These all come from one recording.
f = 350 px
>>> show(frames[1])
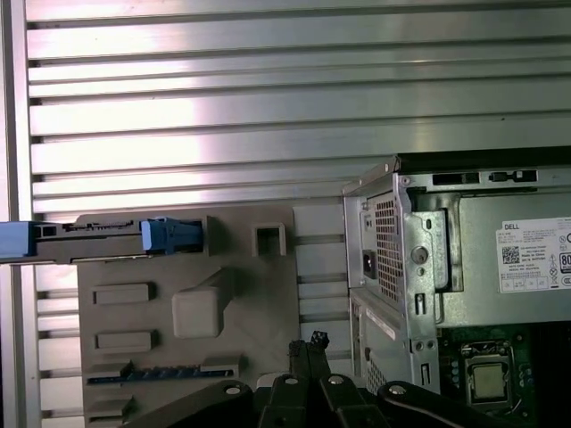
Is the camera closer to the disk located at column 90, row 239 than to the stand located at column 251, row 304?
yep
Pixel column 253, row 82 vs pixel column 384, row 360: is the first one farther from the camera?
yep
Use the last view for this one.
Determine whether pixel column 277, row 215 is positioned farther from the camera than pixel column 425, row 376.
yep
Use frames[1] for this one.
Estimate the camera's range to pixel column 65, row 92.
Maybe 36.1 centimeters.
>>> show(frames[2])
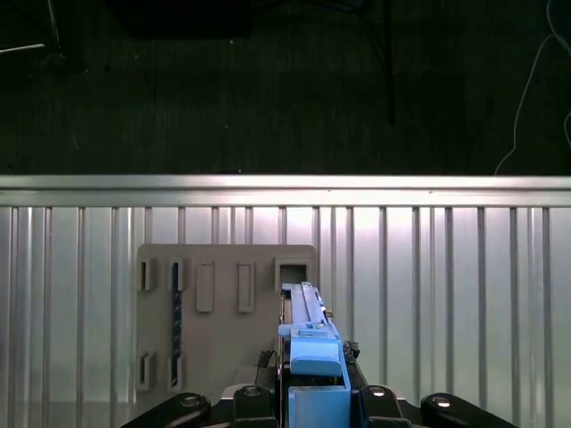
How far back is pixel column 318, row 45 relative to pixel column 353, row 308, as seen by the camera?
By about 82.5 centimeters.
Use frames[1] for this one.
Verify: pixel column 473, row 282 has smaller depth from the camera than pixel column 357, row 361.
yep
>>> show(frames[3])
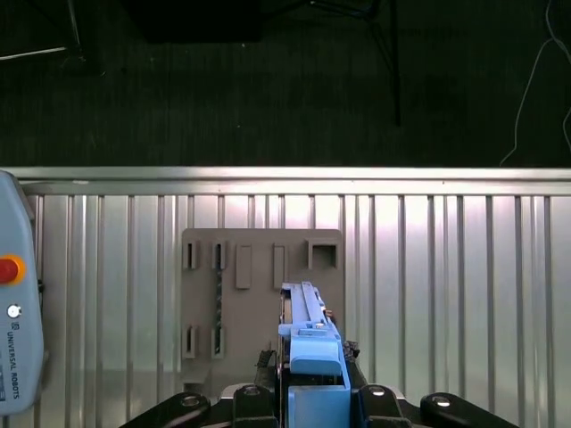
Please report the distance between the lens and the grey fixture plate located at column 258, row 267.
45.1 centimeters from the camera.
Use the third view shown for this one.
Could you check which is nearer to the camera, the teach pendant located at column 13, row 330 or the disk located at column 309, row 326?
The disk is nearer.
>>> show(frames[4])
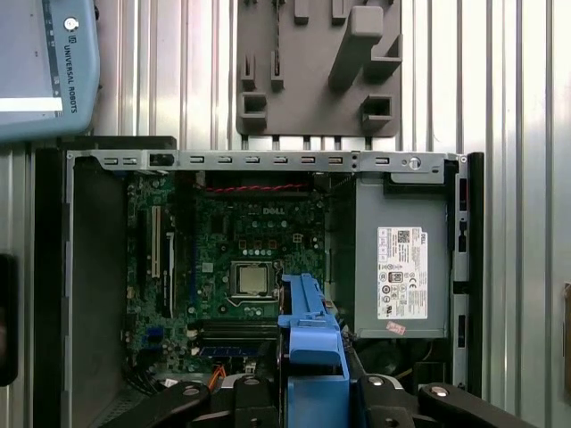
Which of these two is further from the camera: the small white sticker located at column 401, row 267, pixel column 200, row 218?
Pixel column 200, row 218, it's more distant.
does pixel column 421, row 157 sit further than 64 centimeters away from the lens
nope
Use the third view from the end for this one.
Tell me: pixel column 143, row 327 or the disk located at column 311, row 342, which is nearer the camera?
the disk located at column 311, row 342
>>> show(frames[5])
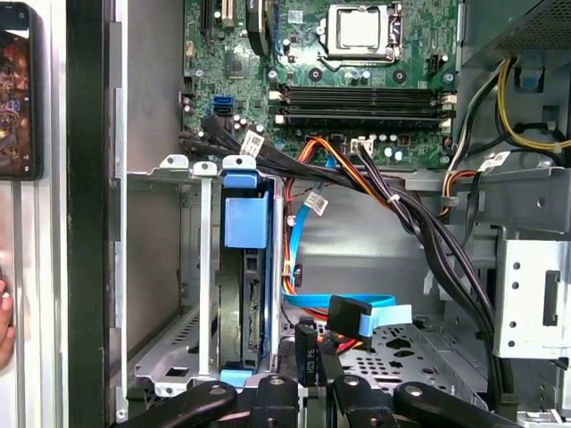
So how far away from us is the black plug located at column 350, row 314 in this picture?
Approximately 19.4 centimeters.
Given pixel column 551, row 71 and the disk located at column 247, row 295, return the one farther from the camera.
Pixel column 551, row 71 is the more distant one.
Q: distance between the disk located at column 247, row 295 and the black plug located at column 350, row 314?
About 5.7 centimeters.
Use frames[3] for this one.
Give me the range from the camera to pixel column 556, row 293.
Somewhere near 46.8 centimeters.
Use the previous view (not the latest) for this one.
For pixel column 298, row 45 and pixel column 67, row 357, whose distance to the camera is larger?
Pixel column 298, row 45 lies farther out.
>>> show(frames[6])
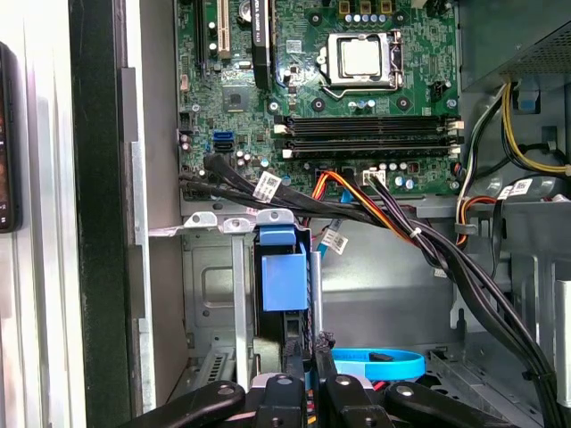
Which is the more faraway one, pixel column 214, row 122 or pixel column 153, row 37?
It's pixel column 214, row 122.
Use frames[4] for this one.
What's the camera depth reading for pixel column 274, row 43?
About 44.2 centimeters.
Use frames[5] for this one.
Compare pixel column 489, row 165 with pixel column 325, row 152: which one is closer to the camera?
It's pixel column 489, row 165.
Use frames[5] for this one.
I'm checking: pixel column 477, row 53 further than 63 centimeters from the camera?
nope
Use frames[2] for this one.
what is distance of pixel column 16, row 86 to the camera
Pixel column 16, row 86 sits about 123.0 centimeters away.
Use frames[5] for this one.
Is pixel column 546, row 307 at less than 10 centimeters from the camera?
nope
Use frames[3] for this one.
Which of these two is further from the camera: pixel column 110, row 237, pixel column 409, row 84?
Pixel column 409, row 84, it's more distant.
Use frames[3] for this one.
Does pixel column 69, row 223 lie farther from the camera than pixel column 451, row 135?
nope
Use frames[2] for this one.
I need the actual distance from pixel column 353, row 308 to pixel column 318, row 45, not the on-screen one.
109.3 centimeters
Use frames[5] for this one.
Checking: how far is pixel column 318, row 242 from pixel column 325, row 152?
Around 8.7 centimeters, point to point.
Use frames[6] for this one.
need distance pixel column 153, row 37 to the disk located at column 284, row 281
Looks like 19.4 centimeters.
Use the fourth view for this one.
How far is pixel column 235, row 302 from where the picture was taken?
Depth: 43.2 centimeters.
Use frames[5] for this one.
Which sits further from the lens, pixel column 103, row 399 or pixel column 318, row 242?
Pixel column 318, row 242 lies farther out.
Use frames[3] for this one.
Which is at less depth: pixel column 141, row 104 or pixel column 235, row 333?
Closer: pixel column 235, row 333
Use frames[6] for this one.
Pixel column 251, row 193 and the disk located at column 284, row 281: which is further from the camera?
The more distant is pixel column 251, row 193.
